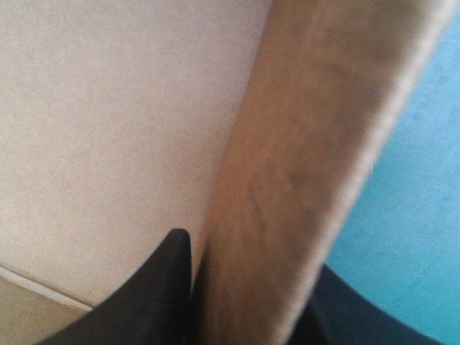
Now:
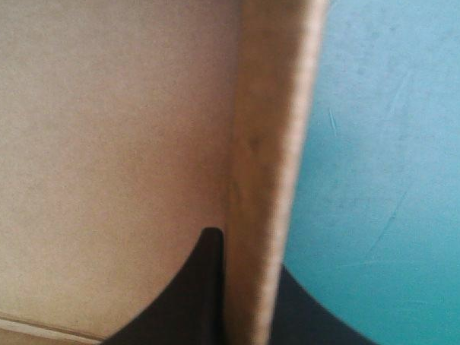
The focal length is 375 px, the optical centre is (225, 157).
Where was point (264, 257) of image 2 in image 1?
on the gripper
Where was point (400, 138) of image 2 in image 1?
[445, 199]
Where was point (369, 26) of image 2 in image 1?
[438, 68]
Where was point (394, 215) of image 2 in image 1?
[418, 279]
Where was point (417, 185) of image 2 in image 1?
[452, 253]
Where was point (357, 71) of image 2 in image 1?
[413, 116]
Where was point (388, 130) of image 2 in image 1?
[434, 187]
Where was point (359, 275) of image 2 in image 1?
hidden
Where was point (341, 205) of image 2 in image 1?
[362, 255]
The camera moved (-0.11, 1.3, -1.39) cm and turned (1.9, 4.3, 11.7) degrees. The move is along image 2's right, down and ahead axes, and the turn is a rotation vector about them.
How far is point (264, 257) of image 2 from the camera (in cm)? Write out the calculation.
Match in image 1: it moves with the camera, so can't triangulate
Depth: about 9.7 cm
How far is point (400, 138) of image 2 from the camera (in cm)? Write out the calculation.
Match in image 1: (445, 199)
Lens distortion: small
Corrected for the turn = (445, 199) rotated by (-1.9, -4.3, -11.7) degrees = (414, 169)
Disparity in y = 169 - 138 = 31 px
Pixels from centre = 169 - 157 = 12 px
Depth = (focal length * move down - pixels from centre * move ahead) / disparity = (375 * 1.3 - 12 * (-1.39)) / 31 = (487.5 - (-16.68)) / 31 = 504.18 / 31 = 16.3 cm
